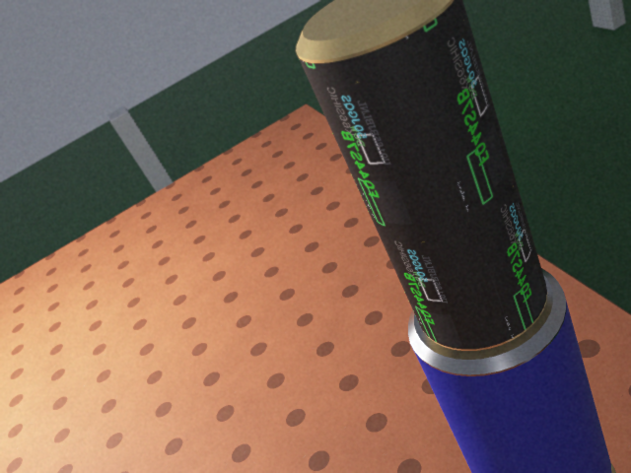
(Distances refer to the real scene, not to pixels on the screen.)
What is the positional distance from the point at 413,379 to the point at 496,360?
13.56 inches

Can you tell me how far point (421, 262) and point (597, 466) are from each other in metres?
0.149

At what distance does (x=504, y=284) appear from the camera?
0.236 m

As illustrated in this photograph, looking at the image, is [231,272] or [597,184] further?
[597,184]

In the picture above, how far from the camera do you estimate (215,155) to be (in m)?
3.086

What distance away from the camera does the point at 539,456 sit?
280mm

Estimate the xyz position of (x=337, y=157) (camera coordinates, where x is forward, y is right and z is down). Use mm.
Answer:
(976, 33, -117)

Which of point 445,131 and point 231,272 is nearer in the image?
point 445,131

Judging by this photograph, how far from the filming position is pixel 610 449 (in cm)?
46.4

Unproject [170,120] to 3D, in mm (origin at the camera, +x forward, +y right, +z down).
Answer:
(3749, -821, -654)

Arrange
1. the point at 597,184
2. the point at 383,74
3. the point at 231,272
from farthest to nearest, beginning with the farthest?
the point at 597,184, the point at 231,272, the point at 383,74

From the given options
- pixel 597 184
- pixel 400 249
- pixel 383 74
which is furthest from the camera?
pixel 597 184

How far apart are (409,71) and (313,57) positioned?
0.096ft

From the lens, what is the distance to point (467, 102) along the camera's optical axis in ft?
0.661

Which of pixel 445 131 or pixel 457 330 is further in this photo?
pixel 457 330

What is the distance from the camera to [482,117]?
0.208 m

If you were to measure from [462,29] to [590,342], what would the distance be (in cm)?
41.7

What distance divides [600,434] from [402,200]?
17.0 centimetres

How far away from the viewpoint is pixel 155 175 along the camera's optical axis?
2529 millimetres

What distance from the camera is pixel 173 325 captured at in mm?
807

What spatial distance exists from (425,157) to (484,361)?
9.2 cm

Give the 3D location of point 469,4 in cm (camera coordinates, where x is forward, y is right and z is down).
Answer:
(327.0, 76.0, -114.4)

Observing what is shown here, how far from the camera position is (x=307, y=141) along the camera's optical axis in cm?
106.2
